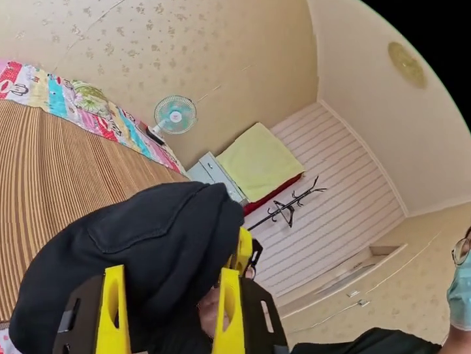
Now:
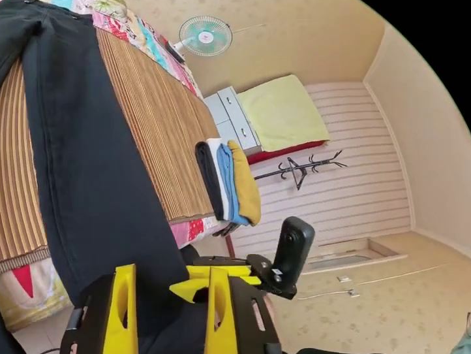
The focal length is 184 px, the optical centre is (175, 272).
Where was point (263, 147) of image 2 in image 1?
[250, 199]
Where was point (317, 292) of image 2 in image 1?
[330, 314]
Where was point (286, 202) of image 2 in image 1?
[284, 242]
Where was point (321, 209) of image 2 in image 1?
[317, 237]
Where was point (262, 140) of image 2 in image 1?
[247, 192]
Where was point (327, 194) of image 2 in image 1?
[318, 221]
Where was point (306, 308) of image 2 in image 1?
[322, 331]
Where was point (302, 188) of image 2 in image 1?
[294, 224]
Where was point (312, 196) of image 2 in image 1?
[305, 228]
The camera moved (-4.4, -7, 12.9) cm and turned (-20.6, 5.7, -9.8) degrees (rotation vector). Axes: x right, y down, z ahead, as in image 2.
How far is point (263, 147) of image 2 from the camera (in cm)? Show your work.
Same point in image 1: (250, 199)
Lens distortion: too large to triangulate
Depth ~ 173.0 cm
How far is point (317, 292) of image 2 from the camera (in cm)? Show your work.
Same point in image 1: (330, 314)
Lens distortion: too large to triangulate
Depth ~ 114.9 cm
